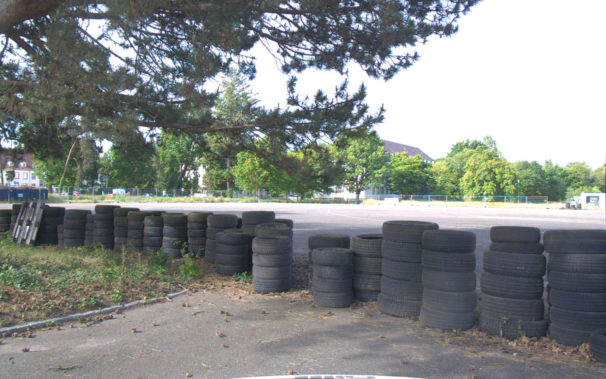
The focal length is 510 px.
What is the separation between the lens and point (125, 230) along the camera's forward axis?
12.6 m

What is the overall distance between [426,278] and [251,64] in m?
7.24

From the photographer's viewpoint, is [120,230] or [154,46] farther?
[120,230]

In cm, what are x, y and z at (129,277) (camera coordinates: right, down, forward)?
(-275, 133, 785)

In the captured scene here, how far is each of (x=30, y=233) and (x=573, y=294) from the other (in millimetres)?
13561

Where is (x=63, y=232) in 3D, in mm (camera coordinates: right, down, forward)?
(-6770, 1218, 14101)

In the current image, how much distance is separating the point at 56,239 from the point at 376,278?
10779mm

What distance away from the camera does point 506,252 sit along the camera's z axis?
5692mm

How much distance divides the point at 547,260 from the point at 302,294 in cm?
359

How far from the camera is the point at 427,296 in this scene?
6.17 m

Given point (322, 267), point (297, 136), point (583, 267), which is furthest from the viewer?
point (297, 136)

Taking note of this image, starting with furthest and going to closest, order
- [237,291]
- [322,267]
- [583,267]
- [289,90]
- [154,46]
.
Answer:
[289,90], [237,291], [322,267], [583,267], [154,46]

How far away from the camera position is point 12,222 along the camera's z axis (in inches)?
596

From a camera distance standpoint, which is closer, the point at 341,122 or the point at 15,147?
the point at 341,122

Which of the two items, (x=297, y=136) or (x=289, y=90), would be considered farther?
(x=289, y=90)

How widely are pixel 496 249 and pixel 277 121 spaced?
5356mm

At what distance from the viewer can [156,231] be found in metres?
11.8

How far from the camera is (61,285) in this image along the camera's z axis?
21.5 feet

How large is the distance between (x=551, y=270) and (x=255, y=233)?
5.41m

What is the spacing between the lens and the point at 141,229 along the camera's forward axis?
476 inches

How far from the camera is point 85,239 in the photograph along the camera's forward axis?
13.4 meters

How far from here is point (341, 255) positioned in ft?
22.7

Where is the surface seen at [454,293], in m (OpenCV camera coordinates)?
(1.69, 1.18, 5.87)
